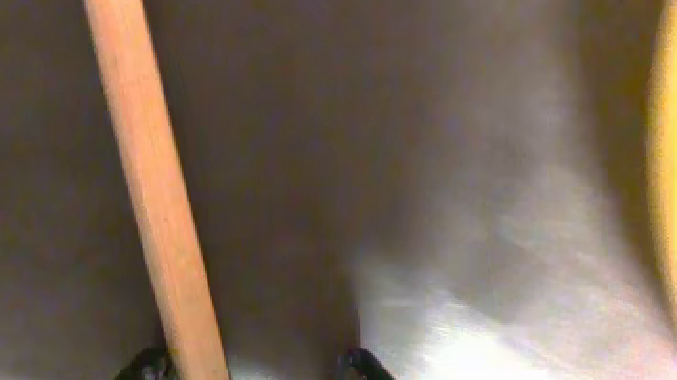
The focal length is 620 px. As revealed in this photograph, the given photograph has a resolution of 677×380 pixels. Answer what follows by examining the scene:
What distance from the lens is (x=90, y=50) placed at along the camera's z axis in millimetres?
79

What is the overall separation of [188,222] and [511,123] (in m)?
0.05

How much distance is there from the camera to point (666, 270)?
0.10 metres

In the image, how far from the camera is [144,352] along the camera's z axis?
0.09 metres

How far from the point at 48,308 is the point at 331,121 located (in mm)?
50

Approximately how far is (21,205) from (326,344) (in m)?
0.05

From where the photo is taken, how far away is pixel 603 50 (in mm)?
88

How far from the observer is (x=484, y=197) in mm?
92

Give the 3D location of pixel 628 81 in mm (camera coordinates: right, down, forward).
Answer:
(39, -15, 90)

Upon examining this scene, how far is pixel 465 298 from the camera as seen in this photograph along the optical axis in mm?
96

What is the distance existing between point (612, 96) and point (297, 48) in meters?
0.04

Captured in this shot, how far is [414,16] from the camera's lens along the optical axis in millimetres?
84

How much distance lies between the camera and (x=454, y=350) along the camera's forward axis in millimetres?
98

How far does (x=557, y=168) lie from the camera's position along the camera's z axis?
3.62 inches

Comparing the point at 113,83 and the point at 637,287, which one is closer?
the point at 113,83

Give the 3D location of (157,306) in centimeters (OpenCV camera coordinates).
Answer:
(-2.7, 1.7, 8.9)

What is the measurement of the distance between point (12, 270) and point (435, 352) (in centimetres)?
6.4

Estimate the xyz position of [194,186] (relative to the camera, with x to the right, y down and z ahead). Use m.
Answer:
(-0.020, -0.001, 0.086)

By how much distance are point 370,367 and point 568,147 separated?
4.1 centimetres
